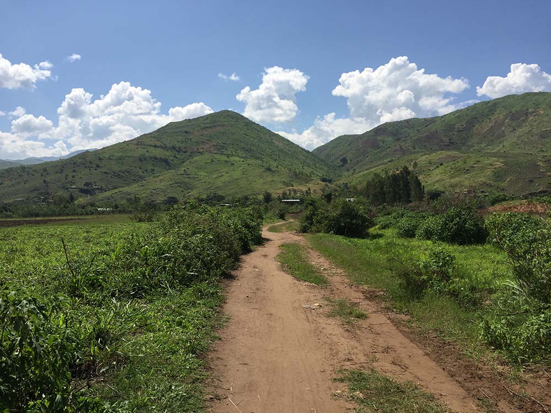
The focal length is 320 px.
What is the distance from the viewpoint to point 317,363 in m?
5.83

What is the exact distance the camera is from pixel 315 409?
4.46 metres

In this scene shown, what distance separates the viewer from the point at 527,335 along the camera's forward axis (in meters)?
5.05

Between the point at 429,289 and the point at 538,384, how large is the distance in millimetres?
4280

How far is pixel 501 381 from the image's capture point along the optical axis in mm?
5090

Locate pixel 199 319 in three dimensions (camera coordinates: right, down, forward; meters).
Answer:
(-1.76, 2.63, 7.36)

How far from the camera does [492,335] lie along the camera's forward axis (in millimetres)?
5961

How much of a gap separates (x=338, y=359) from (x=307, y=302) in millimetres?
3480

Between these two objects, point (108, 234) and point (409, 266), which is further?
point (108, 234)

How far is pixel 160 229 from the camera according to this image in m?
14.1

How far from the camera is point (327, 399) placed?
15.4ft

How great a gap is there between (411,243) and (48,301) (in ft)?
64.5

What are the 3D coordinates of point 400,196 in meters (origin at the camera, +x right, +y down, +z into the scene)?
(28.54, -2.20, 72.19)

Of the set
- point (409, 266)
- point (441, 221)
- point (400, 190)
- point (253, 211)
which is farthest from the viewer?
point (400, 190)

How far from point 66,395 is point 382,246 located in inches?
714

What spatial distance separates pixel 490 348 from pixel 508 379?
0.98 meters

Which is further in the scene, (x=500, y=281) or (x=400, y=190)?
(x=400, y=190)

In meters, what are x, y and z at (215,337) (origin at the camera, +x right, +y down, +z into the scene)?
(-1.26, 2.75, 6.64)

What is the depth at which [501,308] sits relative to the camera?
7289mm

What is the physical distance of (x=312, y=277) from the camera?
12445 millimetres

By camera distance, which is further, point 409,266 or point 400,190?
point 400,190

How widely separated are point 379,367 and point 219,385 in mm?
2865

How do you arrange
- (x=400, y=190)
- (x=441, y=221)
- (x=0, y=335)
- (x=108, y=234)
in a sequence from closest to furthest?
(x=0, y=335) < (x=441, y=221) < (x=108, y=234) < (x=400, y=190)
